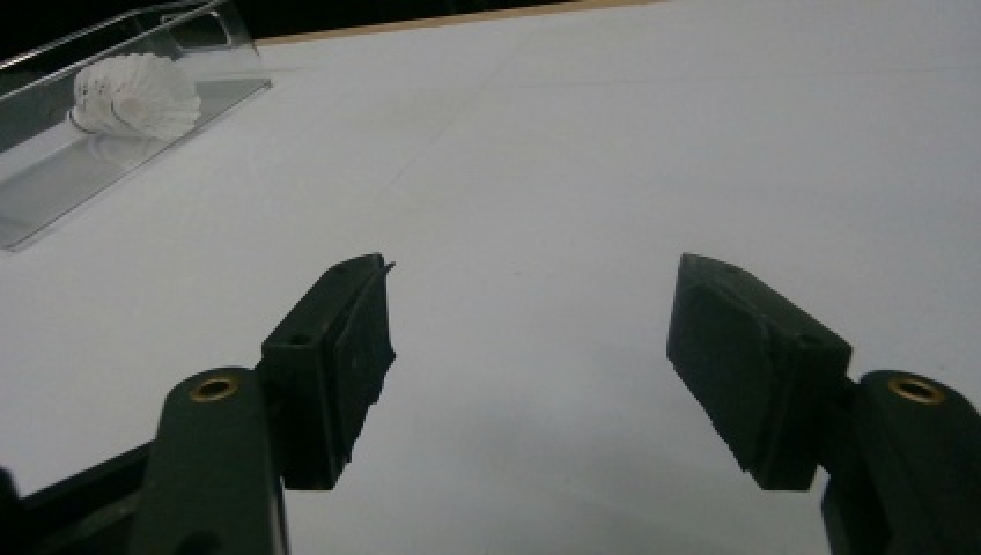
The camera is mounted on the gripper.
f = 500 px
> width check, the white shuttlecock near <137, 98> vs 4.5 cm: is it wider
Yes.
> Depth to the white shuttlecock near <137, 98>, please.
360 mm.
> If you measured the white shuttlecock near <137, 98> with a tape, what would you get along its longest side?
89 mm.
